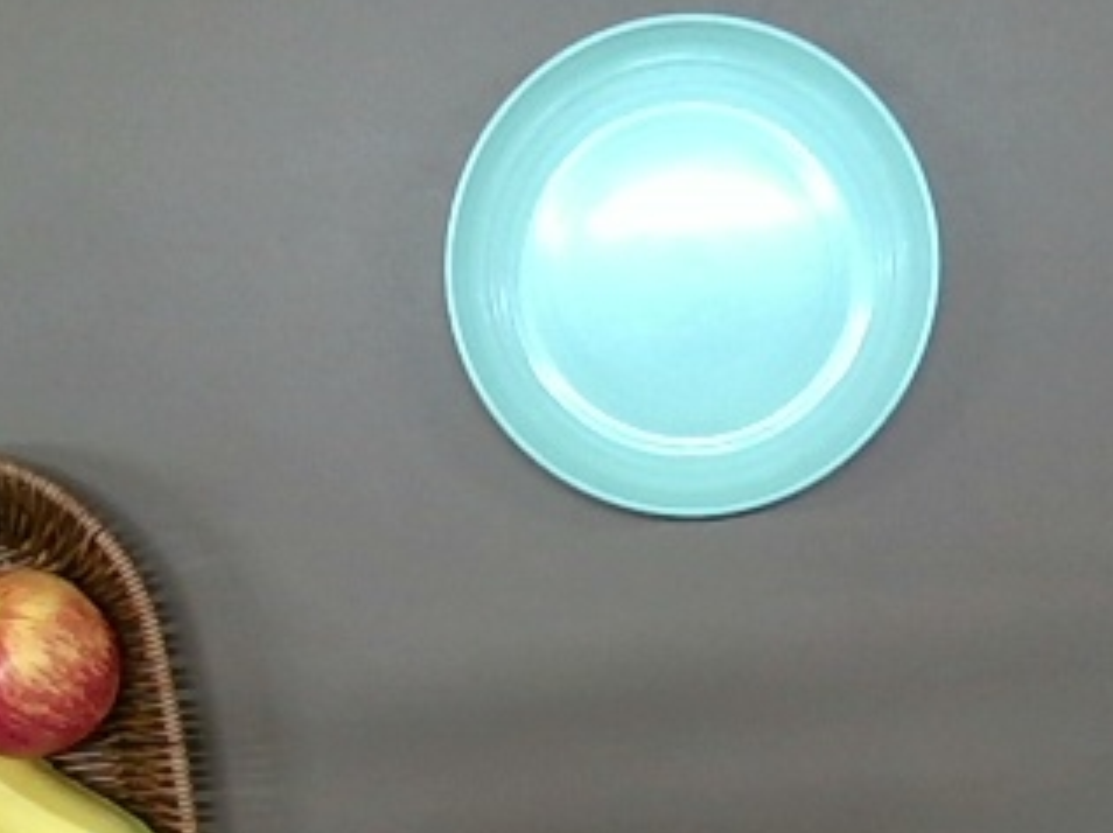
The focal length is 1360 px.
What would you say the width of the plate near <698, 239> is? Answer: About 19.7 centimetres.
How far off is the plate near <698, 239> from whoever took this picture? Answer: About 56.0 centimetres.
